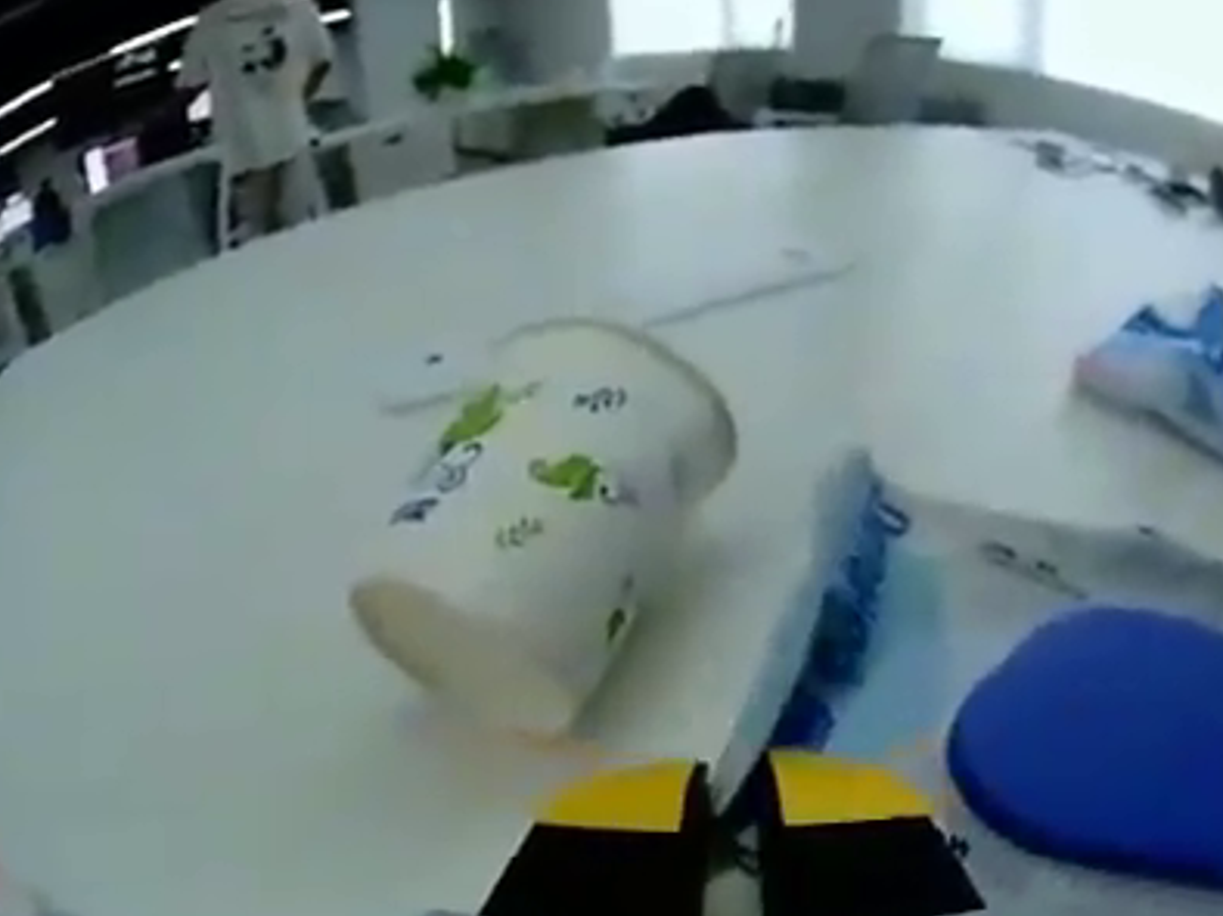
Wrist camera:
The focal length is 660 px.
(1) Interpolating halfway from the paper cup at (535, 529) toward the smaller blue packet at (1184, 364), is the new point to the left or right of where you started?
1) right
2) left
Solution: 1
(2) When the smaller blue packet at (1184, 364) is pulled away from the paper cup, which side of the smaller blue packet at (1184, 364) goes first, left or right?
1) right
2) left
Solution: 1
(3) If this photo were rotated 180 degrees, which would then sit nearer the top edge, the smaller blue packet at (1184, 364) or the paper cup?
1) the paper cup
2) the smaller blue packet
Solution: 1
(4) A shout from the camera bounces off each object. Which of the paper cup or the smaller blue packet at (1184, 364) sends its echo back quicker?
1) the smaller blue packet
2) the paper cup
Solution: 2
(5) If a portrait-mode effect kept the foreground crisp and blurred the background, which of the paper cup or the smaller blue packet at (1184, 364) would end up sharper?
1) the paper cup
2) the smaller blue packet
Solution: 1
